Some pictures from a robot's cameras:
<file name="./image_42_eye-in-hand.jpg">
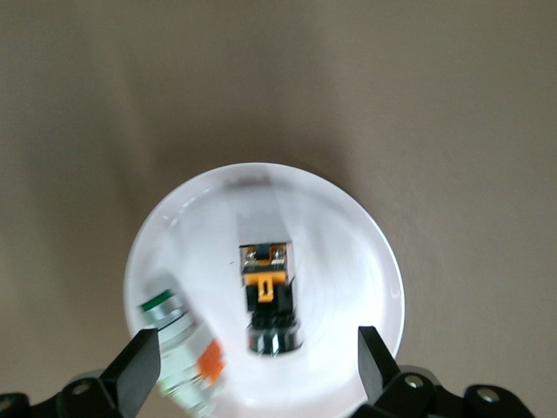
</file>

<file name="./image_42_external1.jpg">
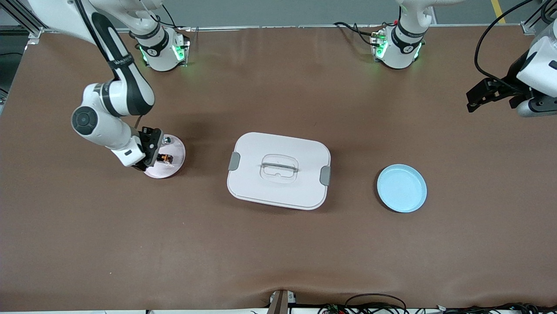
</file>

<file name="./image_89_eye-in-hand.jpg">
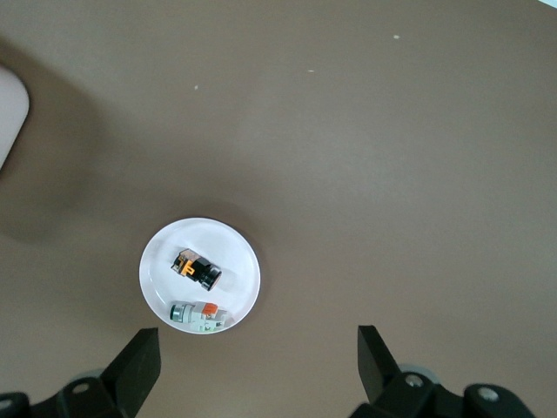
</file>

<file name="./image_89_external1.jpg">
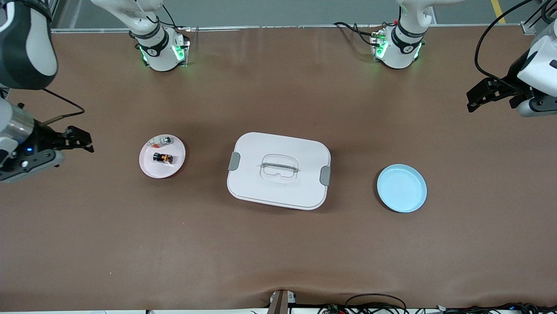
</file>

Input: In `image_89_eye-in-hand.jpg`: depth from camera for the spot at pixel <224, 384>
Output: The distance between the lens and the spot at pixel <224, 384> is 55.5cm.
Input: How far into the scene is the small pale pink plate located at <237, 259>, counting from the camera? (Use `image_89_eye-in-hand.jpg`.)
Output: The camera is separated from the small pale pink plate located at <237, 259> by 51.8cm.
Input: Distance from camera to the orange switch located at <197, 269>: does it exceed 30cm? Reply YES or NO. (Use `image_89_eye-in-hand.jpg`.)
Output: YES
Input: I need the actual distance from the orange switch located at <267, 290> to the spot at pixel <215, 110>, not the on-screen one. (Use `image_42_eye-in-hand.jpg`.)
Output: In the real scene, the orange switch located at <267, 290> and the spot at pixel <215, 110> are separated by 12.5cm, point to point.
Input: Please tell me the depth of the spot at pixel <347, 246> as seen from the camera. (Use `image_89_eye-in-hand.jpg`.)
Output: The range from the camera to the spot at pixel <347, 246> is 52.2cm.
